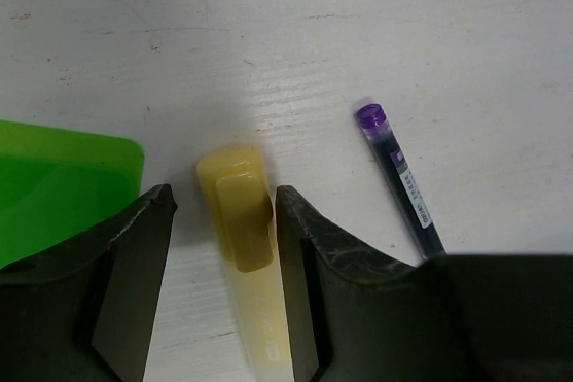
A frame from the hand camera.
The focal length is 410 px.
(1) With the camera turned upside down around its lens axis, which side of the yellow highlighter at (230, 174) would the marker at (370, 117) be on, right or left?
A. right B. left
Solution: B.
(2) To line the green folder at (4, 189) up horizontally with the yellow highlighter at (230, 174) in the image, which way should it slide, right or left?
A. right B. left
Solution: A.
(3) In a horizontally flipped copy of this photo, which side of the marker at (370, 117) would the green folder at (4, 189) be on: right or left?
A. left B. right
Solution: B.
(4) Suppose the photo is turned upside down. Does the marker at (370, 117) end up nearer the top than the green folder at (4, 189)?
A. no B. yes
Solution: A.
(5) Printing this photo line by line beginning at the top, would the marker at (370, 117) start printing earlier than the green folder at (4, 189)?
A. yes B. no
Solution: A.
